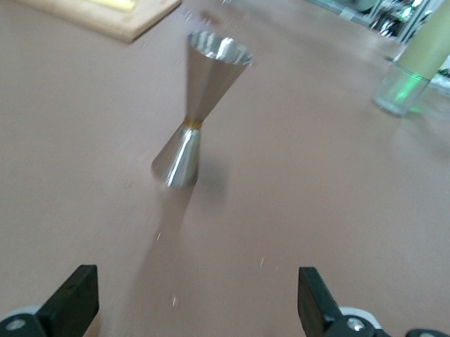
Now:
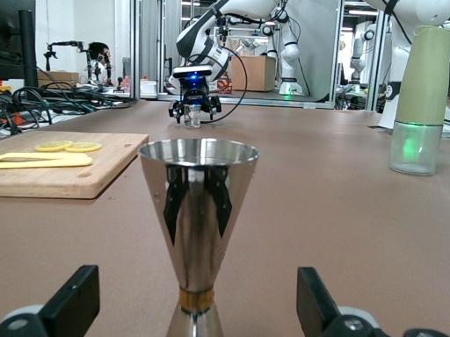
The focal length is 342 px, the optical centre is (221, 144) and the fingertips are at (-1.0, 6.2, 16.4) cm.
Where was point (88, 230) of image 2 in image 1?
[125, 66]
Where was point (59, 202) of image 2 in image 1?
[103, 37]
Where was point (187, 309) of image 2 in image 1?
[186, 125]
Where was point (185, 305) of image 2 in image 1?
[187, 124]
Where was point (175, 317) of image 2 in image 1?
[177, 131]
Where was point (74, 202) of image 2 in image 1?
[115, 41]
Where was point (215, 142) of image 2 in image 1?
[230, 44]
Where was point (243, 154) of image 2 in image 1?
[242, 58]
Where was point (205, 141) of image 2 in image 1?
[224, 41]
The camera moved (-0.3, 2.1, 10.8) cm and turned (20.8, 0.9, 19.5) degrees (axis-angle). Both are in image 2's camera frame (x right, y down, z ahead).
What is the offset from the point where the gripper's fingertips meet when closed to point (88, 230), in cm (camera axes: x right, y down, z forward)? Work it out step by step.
Match in image 1: (125, 66)
Lens distortion: small
With the camera's turn undone = (125, 66) rotated by (-20.8, -0.9, -19.5) degrees = (120, 227)
Shift in x = 120 - 88 = 32 px
Pixels from centre = 120 - 221 = -101 px
Depth = (focal length * move right - pixels from centre * move ahead) / shift = (342 * (-0.3) - (-101) * 10.8) / 32 = (-102.6 - (-1090.8)) / 32 = 988.2 / 32 = 30.9 cm
Right of the camera = (x - centre x) * depth / focal length = (88 - 221) * 30.9 / 342 = -12.0 cm
Down from the camera = (y - centre y) * depth / focal length = (230 - 144) * 30.9 / 342 = 7.8 cm
Offset = (right, down, depth) - fingertips = (-12.0, 7.8, 30.9) - (-1.0, 6.2, 16.4) = (-11.0, 1.6, 14.5) cm
Is that point where the fingertips would close? no
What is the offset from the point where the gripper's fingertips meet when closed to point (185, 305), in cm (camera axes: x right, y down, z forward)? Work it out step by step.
Match in image 1: (187, 124)
Lens distortion: small
With the camera's turn undone = (187, 124) rotated by (-20.8, -0.9, -19.5) degrees = (197, 264)
Shift in y = 264 - 305 = -41 px
Pixels from centre = 264 - 144 = 120 px
Depth = (focal length * move down - pixels from centre * move ahead) / shift = (342 * 2.1 - 120 * 10.8) / (-41) = (718.2 - 1296) / (-41) = -577.8 / (-41) = 14.1 cm
Right of the camera = (x - centre x) * depth / focal length = (185 - 221) * 14.1 / 342 = -1.5 cm
Down from the camera = (y - centre y) * depth / focal length = (305 - 144) * 14.1 / 342 = 6.6 cm
Offset = (right, down, depth) - fingertips = (-1.5, 6.6, 14.1) - (-1.0, 6.2, 16.4) = (-0.5, 0.4, -2.3) cm
Is that point where the fingertips would close? yes
